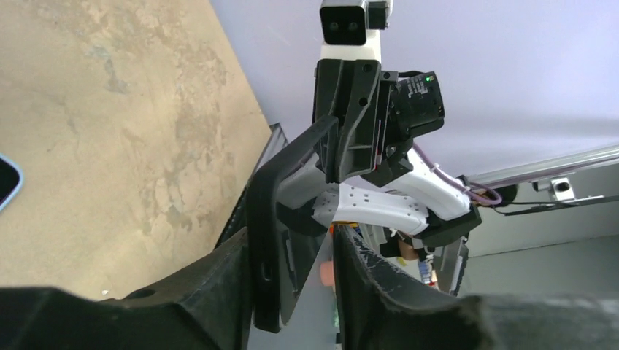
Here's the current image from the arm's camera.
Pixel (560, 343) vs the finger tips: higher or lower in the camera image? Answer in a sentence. Pixel (560, 343) is lower in the camera image.
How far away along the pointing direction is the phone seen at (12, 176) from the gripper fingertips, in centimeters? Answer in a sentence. In the pointing direction, the distance still to close between the jaws and the phone seen at (12, 176) is 7.8 centimeters.
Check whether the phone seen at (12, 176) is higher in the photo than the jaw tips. Yes.
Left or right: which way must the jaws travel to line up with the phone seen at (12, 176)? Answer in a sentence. To reach the phone seen at (12, 176), the hand has to go left.
